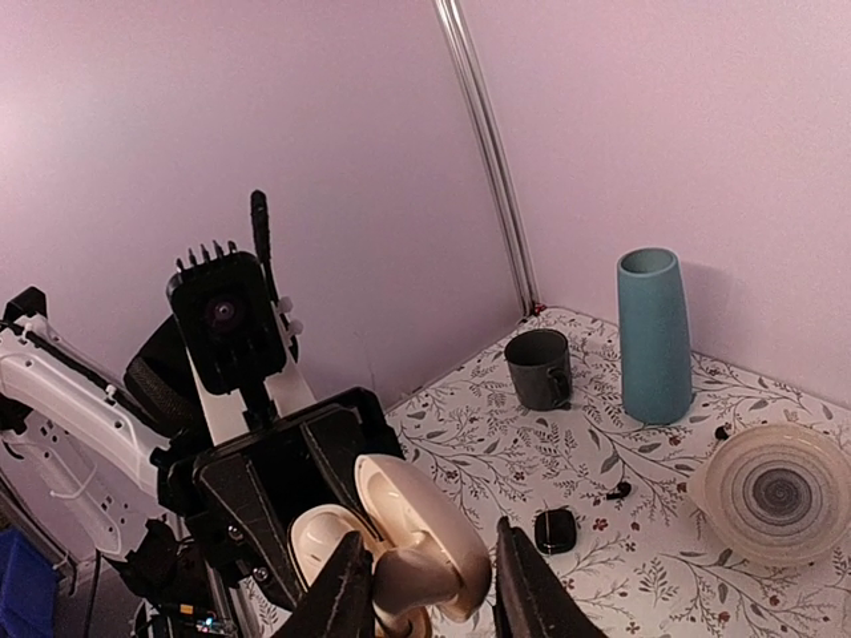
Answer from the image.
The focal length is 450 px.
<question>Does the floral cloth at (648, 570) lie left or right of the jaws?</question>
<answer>right</answer>
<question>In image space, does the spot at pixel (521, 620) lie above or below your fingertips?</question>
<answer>below</answer>
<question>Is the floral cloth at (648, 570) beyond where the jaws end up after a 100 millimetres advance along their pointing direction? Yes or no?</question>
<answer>yes</answer>
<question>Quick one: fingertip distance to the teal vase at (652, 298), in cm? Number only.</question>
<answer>43.2</answer>
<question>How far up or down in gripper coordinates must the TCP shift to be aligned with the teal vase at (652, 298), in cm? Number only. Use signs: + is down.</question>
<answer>8.5</answer>
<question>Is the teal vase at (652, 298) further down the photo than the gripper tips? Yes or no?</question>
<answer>no</answer>
